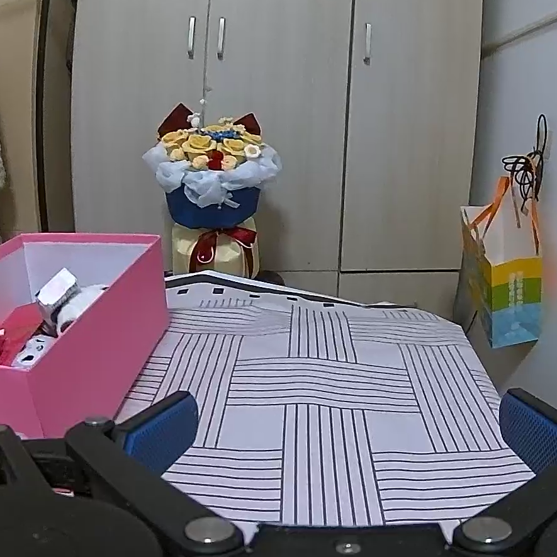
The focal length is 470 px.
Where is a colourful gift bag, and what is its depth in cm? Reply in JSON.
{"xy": [507, 286], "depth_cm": 83.1}
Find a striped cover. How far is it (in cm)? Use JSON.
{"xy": [347, 387], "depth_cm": 45.9}
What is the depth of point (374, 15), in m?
1.030
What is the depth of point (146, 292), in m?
0.453
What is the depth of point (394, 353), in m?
0.532
